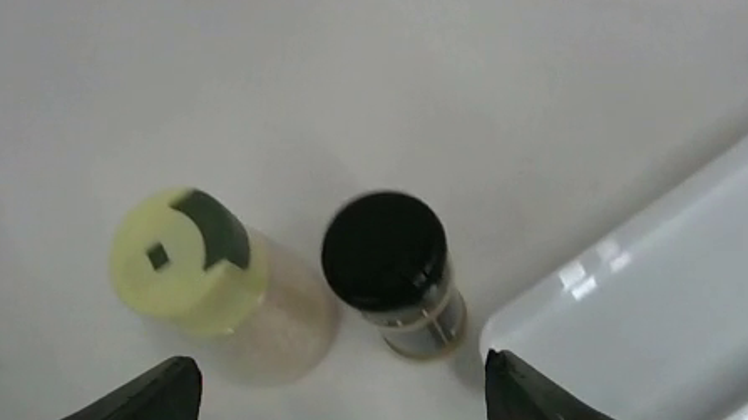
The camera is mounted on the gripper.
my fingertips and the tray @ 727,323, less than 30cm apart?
Yes
